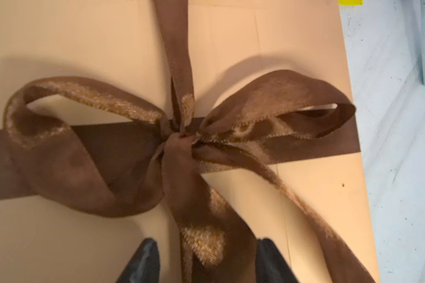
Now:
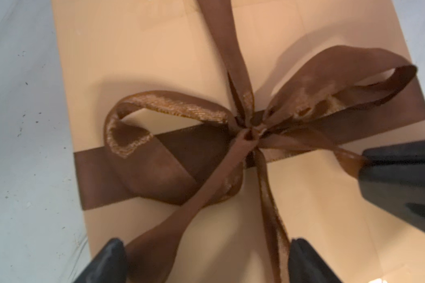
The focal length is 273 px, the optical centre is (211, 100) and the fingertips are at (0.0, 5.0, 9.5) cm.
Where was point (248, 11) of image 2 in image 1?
[205, 11]
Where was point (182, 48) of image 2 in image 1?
[124, 35]
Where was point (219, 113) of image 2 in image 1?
[152, 114]
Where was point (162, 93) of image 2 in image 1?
[86, 82]
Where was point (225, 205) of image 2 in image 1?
[141, 215]
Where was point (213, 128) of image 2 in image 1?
[144, 128]
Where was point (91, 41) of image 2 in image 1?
[13, 3]
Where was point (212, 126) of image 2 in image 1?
[143, 125]
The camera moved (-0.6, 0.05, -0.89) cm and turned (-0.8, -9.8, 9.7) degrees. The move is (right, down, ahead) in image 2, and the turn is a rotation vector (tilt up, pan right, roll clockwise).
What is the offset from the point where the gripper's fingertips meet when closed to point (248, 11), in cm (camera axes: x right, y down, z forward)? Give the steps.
In image 1: (205, 11)
Lens distortion: small
Corrected for the turn = (205, 11) rotated by (0.8, 9.8, -9.7) degrees = (236, 5)
Shift in x = 236 - 248 = -12 px
Pixels from centre = 236 - 211 = 25 px
Depth = (focal length * move right - pixels from centre * move ahead) / shift = (273 * (-0.6) - 25 * (-0.89)) / (-12) = (-163.8 - (-22.25)) / (-12) = -141.55 / (-12) = 11.8 cm
Right of the camera ≈ 1.6 cm
Down from the camera ≈ -3.6 cm
Offset = (right, down, depth) - fingertips = (1.6, -3.6, 11.8) - (0.0, 5.0, 9.5) = (1.6, -8.6, 2.3) cm
If I closed now, would that point be between the fingertips? no
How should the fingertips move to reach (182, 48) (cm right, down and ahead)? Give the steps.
In image 1: (124, 35)
Lens distortion: small
Corrected for the turn = (124, 35) rotated by (0.8, 9.8, -9.7) degrees = (163, 45)
Shift in x = 163 - 182 = -19 px
Pixels from centre = 163 - 211 = -48 px
Depth = (focal length * move right - pixels from centre * move ahead) / shift = (273 * (-0.6) - (-48) * (-0.89)) / (-19) = (-163.8 - 42.72) / (-19) = -206.52 / (-19) = 10.9 cm
Right of the camera ≈ -1.2 cm
Down from the camera ≈ -1.9 cm
Offset = (right, down, depth) - fingertips = (-1.2, -1.9, 10.9) - (0.0, 5.0, 9.5) = (-1.2, -6.9, 1.4) cm
If I closed now, would that point be between the fingertips? no
